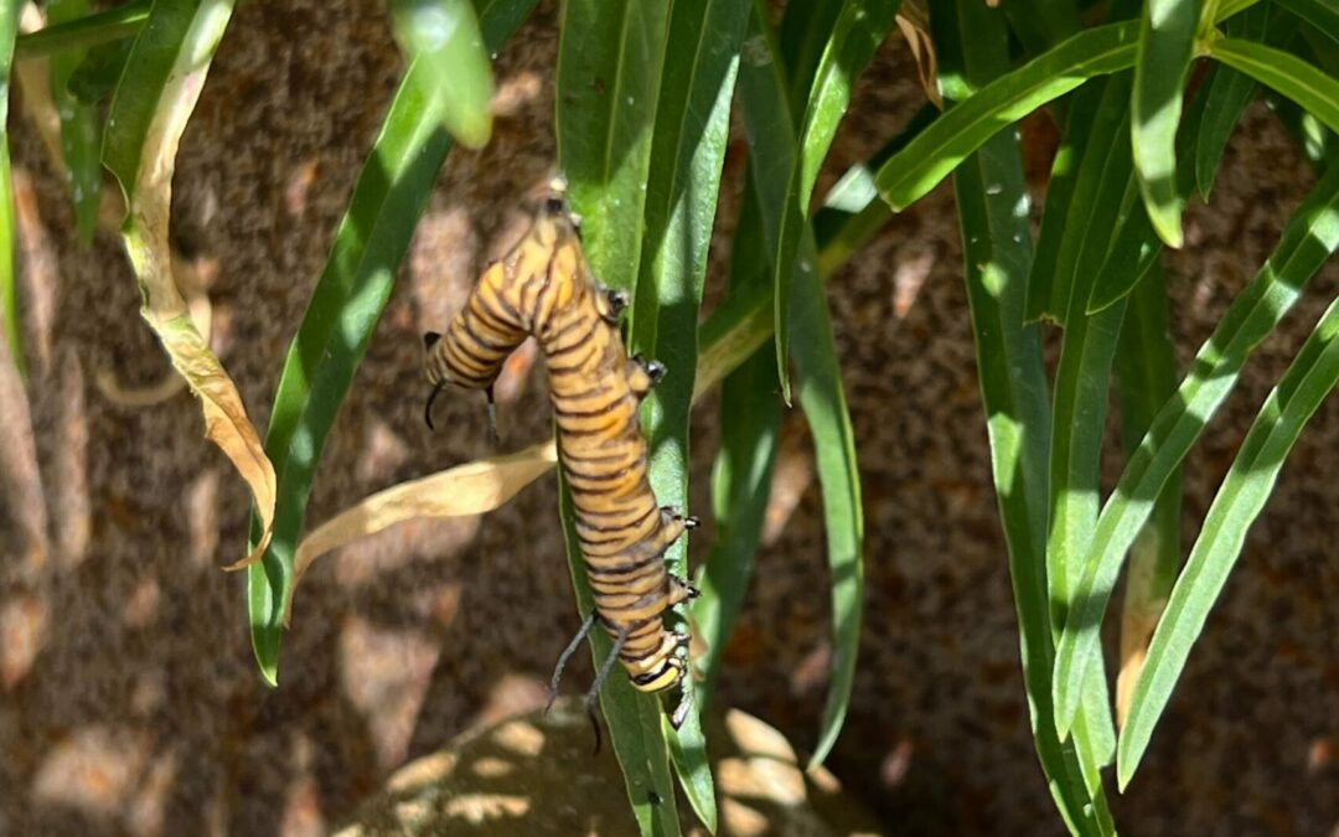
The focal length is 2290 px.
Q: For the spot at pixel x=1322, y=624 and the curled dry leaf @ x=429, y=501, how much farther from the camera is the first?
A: Roughly 35 millimeters
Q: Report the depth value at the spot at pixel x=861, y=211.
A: Roughly 176 millimeters
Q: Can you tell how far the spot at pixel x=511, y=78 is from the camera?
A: Roughly 204 millimeters
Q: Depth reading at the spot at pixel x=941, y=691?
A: Roughly 211 millimeters
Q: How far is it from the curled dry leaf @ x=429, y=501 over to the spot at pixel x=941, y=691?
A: Roughly 67 millimeters
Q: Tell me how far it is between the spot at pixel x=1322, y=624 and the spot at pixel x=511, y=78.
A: Roughly 85 millimeters
